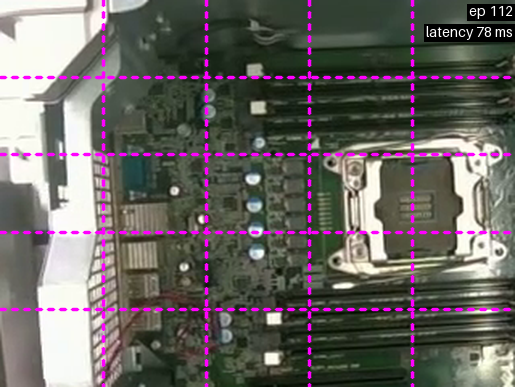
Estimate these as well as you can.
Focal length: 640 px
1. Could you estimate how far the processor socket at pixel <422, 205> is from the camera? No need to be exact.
0.36 m
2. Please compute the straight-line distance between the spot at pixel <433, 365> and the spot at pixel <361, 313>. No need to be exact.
0.05 m
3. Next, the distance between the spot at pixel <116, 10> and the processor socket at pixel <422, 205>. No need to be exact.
0.21 m
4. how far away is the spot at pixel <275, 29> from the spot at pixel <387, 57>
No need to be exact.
0.08 m
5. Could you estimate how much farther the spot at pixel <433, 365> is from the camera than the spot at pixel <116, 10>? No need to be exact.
0.14 m
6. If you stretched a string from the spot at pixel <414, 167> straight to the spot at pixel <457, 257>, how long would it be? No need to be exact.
0.06 m
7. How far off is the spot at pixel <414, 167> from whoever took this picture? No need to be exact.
0.36 m
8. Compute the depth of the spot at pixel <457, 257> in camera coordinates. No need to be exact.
0.36 m
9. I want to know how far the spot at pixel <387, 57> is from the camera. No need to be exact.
0.36 m
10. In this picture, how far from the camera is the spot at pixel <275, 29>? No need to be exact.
0.31 m
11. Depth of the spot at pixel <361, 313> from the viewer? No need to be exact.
0.36 m
